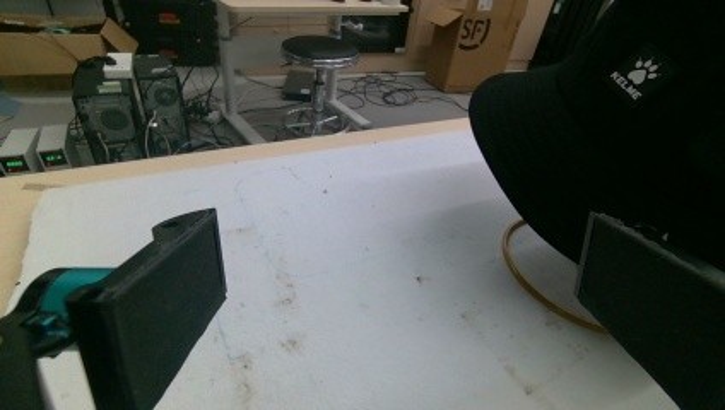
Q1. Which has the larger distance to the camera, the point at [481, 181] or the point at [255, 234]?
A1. the point at [481, 181]

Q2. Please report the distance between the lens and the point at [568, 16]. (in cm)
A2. about 300.4 cm

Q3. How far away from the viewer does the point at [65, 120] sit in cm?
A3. about 186.8 cm

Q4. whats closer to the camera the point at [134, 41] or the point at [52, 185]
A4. the point at [52, 185]

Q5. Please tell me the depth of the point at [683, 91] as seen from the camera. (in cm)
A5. about 22.4 cm

